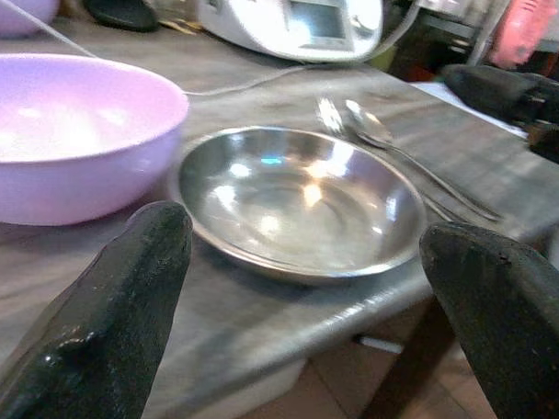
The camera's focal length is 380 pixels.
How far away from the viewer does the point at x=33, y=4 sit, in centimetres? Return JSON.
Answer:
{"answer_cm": 45.3}
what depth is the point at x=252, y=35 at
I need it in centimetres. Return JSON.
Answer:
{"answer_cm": 51.6}
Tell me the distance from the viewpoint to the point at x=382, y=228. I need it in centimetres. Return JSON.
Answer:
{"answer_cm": 24.1}
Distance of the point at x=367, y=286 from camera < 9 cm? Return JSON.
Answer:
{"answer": false}
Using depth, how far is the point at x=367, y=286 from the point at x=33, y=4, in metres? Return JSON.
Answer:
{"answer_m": 0.515}
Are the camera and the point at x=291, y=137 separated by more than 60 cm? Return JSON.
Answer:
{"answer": false}
